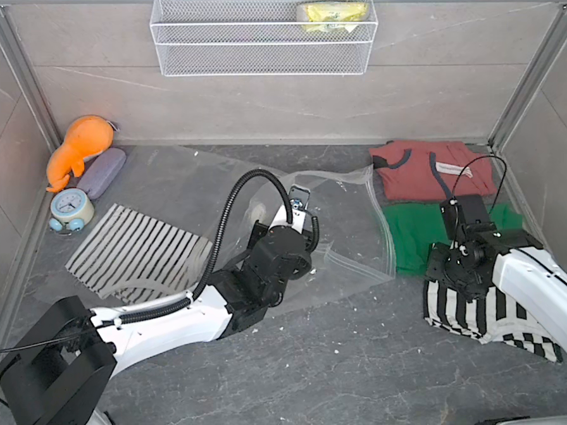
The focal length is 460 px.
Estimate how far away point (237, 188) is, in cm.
60.7
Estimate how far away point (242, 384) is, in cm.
84.3
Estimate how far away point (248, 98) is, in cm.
115.7
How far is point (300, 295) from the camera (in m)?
0.79
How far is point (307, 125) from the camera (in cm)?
122.7
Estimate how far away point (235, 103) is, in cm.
117.7
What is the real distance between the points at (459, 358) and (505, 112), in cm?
66.0
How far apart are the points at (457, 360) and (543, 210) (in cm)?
47.4
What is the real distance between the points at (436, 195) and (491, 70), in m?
0.33
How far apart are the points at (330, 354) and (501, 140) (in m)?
0.78
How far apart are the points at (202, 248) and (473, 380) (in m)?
0.58
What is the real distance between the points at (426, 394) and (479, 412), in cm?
9.1
